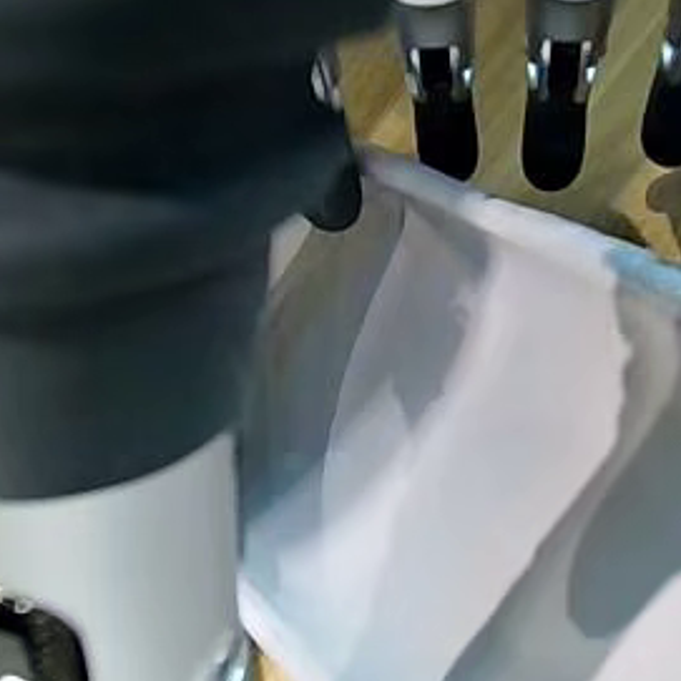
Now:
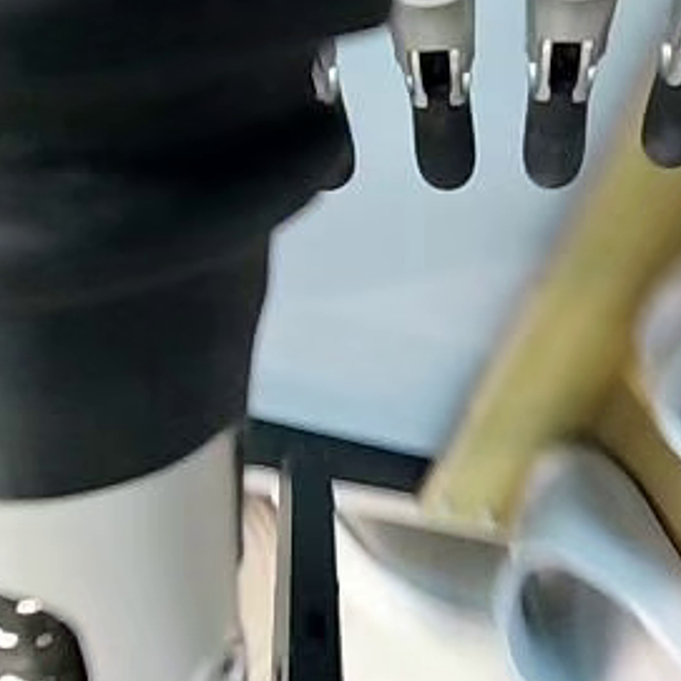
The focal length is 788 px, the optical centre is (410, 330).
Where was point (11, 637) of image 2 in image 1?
on the gripper
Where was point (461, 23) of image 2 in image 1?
on the gripper
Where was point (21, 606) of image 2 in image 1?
on the gripper
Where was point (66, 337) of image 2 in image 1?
on the gripper
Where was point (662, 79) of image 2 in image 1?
on the gripper
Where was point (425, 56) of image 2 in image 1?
on the gripper
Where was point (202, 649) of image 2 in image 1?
on the gripper
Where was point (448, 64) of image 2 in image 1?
on the gripper
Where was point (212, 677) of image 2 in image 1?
on the gripper
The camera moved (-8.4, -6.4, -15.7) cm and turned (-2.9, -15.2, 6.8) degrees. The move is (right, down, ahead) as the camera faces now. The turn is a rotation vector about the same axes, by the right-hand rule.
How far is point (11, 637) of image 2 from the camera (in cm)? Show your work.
In image 1: it moves with the camera, so can't triangulate
Depth ≈ 6.7 cm
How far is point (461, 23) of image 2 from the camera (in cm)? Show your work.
In image 1: it moves with the camera, so can't triangulate
Depth ≈ 13.5 cm
